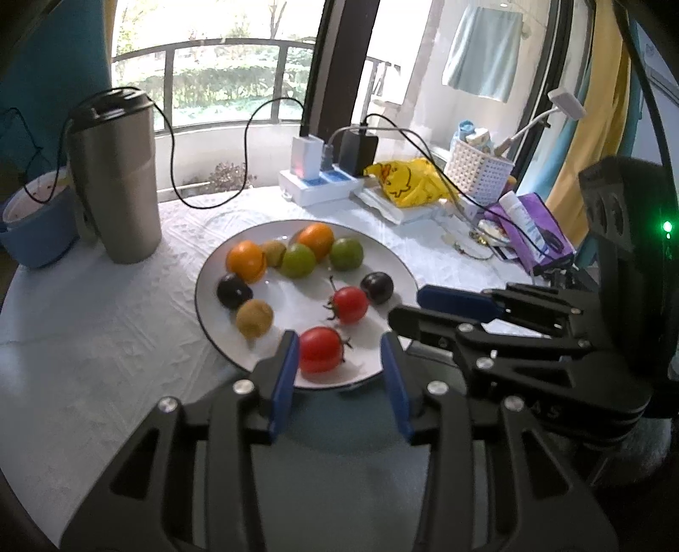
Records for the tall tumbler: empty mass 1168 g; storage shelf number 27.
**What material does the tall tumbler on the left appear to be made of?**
The tall tumbler appears to be made of metal, most likely stainless steel.

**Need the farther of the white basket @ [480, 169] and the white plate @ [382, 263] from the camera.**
The white basket.

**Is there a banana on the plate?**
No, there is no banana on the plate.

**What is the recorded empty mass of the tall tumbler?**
The recorded empty mass of the tall tumbler is 1168 g.

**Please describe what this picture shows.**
A plate of small round fruits and tomatoes rests on a cloth-covered table before black robotic grippers, with a tumbler, cables, a power strip and a small woven basket near a window.

